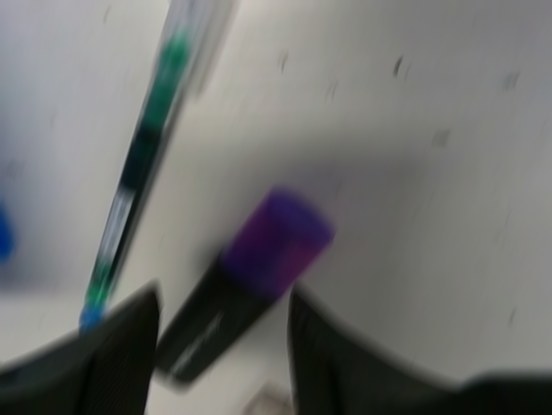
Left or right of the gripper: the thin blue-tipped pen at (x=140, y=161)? left
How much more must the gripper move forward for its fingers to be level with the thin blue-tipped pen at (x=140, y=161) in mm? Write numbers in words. thirty-four millimetres
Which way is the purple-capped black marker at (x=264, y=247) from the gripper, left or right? right
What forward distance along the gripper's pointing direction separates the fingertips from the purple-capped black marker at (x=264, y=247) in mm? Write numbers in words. eleven millimetres
